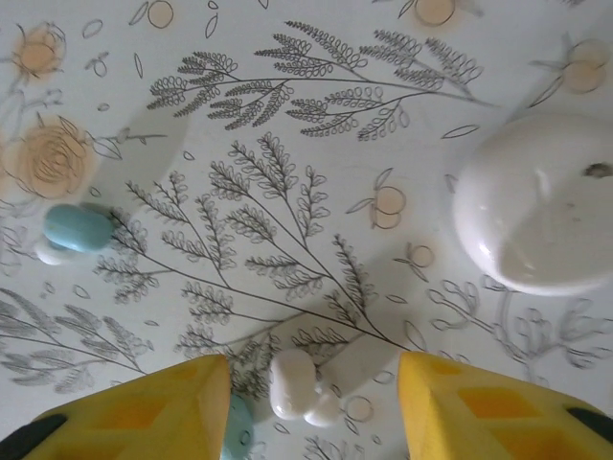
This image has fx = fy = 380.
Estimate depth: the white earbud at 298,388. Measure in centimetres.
about 12.2 centimetres
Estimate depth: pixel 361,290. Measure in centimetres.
about 12.2 centimetres
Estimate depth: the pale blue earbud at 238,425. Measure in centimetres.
about 11.8 centimetres
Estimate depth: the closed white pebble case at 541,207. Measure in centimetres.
about 9.3 centimetres
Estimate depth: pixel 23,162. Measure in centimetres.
about 13.6 centimetres
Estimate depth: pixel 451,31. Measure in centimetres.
about 11.3 centimetres
